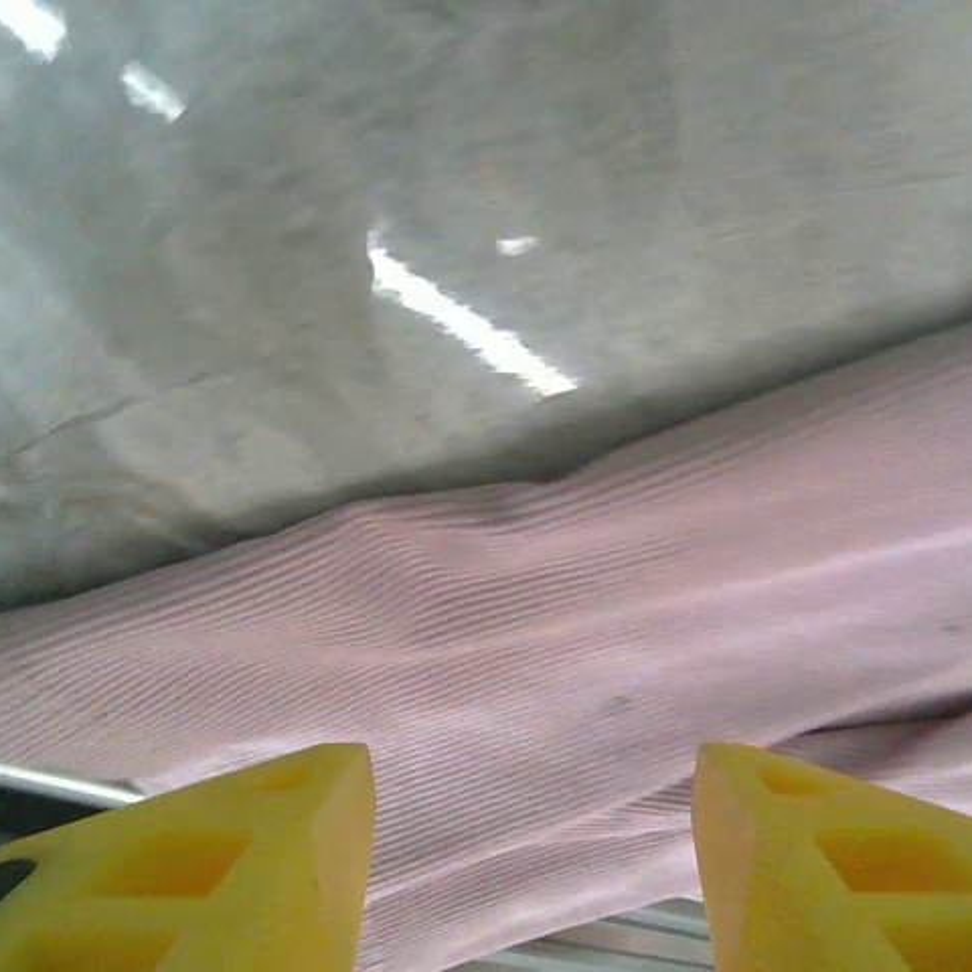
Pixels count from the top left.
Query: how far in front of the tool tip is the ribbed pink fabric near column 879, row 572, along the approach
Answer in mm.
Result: The ribbed pink fabric near column 879, row 572: 59 millimetres.
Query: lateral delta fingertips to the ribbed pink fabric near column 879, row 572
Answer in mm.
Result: Approximately 65 millimetres to the right.
